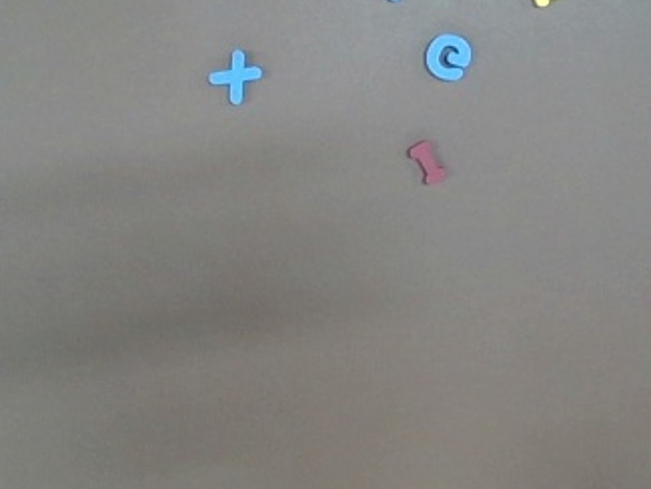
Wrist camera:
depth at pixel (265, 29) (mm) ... 559
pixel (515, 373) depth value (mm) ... 618
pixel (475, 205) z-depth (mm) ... 586
